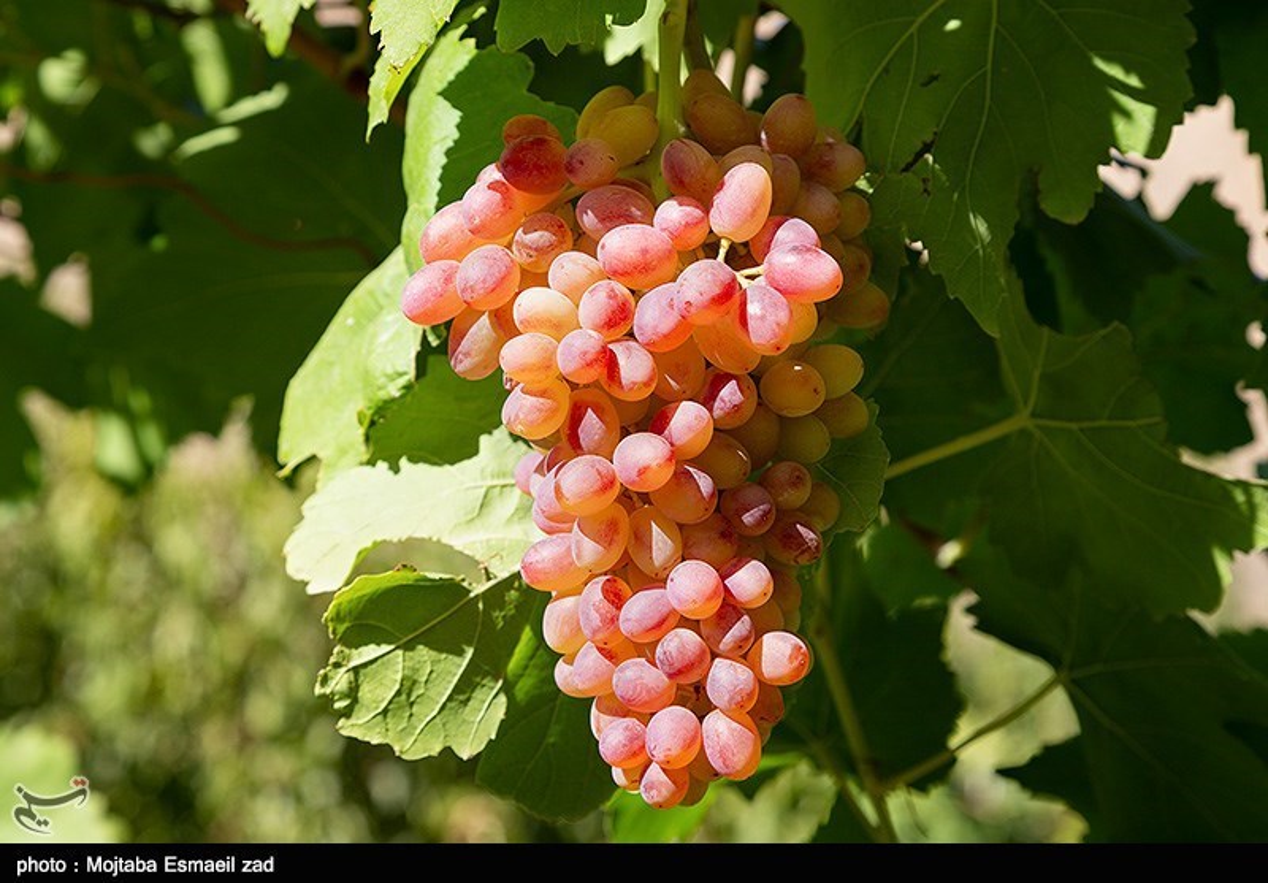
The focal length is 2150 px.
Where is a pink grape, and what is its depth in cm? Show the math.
Position in the image: (637, 256)
Edge pixels: (599, 244), (677, 267)
Apparent size = √((677 - 599)² + (267 - 244)²) = 81 px
Real size ≈ 1.9 cm
Depth = focal length · real size / apparent size = 2150 · 1.9 / 81 = 50.4 cm
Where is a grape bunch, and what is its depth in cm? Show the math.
Position in the image: (668, 400)
Edge pixels: (649, 95), (687, 799)
Apparent size = √((687 - 649)² + (799 - 95)²) = 705 px
Real size ≈ 17.3 cm
Depth = focal length · real size / apparent size = 2150 · 17.3 / 705 = 52.8 cm
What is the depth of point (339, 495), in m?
0.615
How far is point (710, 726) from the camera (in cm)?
52.4
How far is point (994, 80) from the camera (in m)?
0.585
